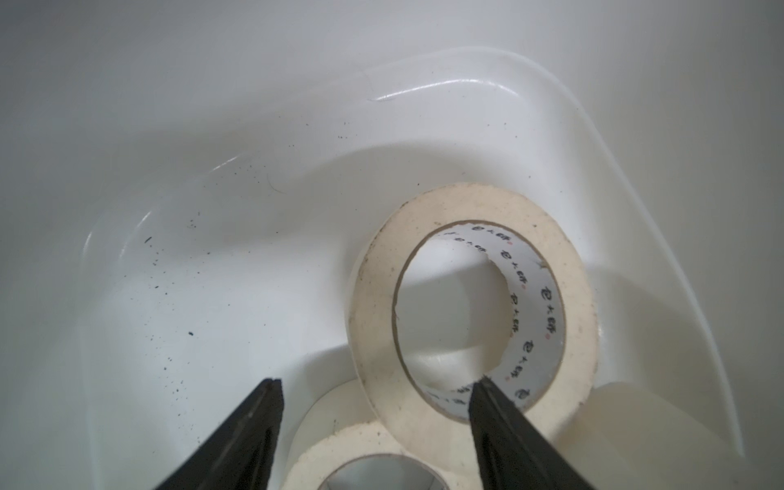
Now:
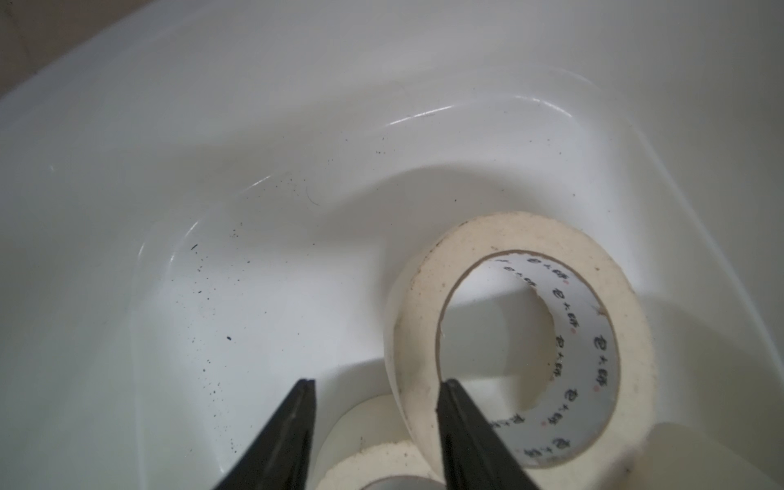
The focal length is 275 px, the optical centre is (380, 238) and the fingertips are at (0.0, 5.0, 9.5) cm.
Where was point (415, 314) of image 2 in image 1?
[368, 303]
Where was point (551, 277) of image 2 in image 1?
[496, 241]
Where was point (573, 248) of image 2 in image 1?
[511, 210]
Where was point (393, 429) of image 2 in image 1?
[365, 410]
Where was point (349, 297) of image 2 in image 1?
[313, 284]
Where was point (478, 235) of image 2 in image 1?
[420, 213]
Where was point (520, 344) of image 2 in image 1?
[481, 314]
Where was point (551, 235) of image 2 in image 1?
[490, 201]
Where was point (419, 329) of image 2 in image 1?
[374, 317]
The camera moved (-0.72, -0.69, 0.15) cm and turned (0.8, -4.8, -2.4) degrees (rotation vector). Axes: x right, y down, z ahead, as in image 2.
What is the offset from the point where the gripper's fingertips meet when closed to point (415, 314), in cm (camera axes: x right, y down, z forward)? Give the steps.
In image 1: (368, 303)
Lens distortion: small, but non-square pixels can throw off triangulation
Depth ≈ 11.0 cm
Right of the camera ≈ 1.4 cm
Down from the camera ≈ 2.8 cm
Offset = (right, down, depth) - fingertips = (1.4, 2.8, 11.0) - (0.0, 5.0, 9.5) = (1.4, -2.2, 1.5) cm
Would the fingertips close on that exact spot? no
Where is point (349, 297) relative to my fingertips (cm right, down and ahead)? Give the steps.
In image 1: (313, 284)
Lens distortion: small, but non-square pixels can throw off triangulation
Depth ≈ 16.6 cm
Right of the camera ≈ -1.9 cm
Down from the camera ≈ 3.3 cm
Offset = (right, down, depth) - fingertips = (-1.9, 3.3, 16.6) - (0.0, 5.0, 9.5) = (-1.9, -1.7, 7.1) cm
Would the fingertips close on that exact spot? no
